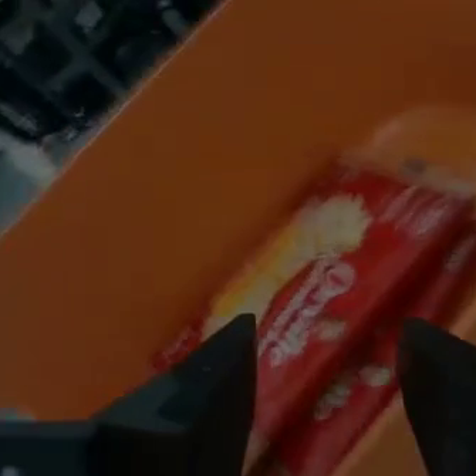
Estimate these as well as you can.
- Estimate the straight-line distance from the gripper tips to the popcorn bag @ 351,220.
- 0.119 m
